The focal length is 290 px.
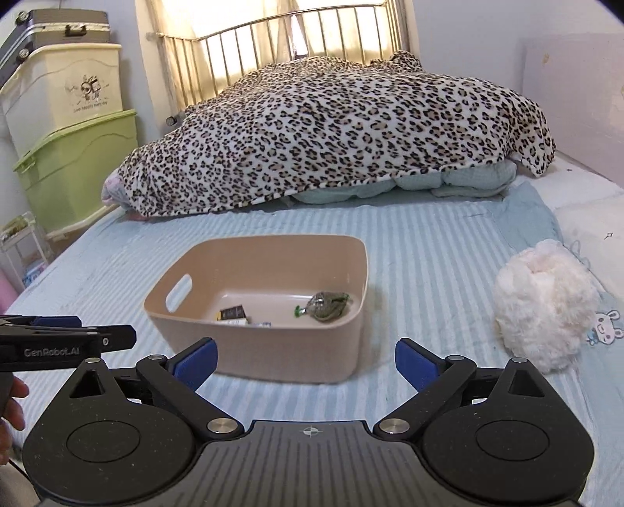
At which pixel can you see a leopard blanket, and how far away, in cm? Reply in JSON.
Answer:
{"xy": [343, 132], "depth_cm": 67.8}

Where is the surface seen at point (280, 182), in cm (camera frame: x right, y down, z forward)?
(-8.6, -25.3, 77.8)

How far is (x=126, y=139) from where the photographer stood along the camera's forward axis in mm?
1214

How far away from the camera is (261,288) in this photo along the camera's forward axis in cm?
51.3

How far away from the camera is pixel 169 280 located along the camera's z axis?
0.415 metres

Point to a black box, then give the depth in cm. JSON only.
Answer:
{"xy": [233, 313], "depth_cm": 44.3}

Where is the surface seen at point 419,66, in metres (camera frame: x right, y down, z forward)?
(0.500, -0.959, 1.025)

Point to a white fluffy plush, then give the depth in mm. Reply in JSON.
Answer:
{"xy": [542, 308], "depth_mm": 270}

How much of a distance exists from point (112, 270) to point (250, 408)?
60.9cm

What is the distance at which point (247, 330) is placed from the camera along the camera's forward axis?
0.941ft

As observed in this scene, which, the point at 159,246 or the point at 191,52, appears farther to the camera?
the point at 191,52

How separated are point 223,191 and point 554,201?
0.937 metres

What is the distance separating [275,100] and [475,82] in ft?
1.871

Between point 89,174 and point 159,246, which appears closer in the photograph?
point 159,246

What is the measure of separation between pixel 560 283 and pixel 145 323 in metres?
0.666

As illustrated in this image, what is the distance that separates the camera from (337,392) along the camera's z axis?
335 mm

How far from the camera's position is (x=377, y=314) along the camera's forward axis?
1.439 ft

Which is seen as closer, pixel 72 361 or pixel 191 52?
pixel 72 361

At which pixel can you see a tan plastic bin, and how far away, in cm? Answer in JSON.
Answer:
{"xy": [273, 351], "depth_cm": 30.3}

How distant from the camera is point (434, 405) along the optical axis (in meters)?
0.064

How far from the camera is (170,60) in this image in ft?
4.231
